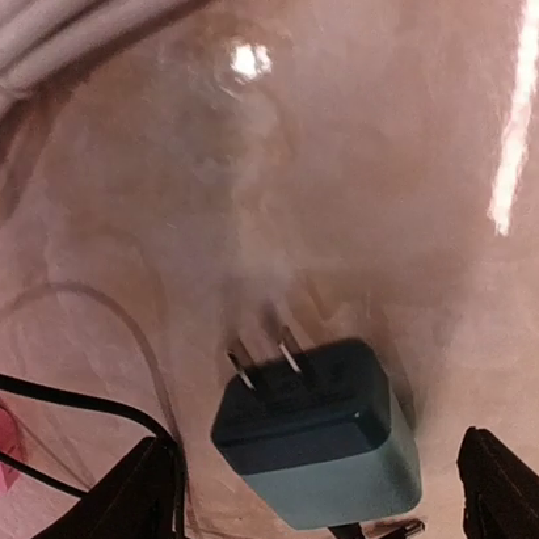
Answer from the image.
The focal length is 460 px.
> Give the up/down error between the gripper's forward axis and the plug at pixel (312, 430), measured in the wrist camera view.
The vertical component of the plug at pixel (312, 430)'s offset from the gripper axis, in the wrist image, is 9mm up.
